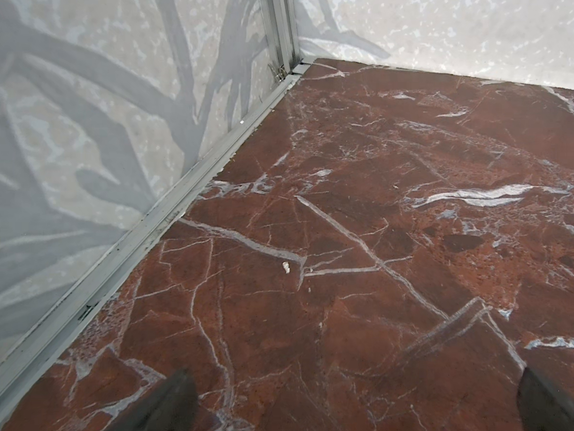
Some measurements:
[request] For the spot at (506, 11) and the spot at (570, 165), how much farther from the camera is the first? Reply in plain English.
[reply] Around 83 millimetres deeper.
[request] What's the depth to the spot at (504, 332)? Reply in plain English.
[reply] Depth: 166 millimetres.
[request] Estimate the true distance between the spot at (364, 333) and the spot at (101, 232). Reply in plain English.
[reply] approx 247 millimetres
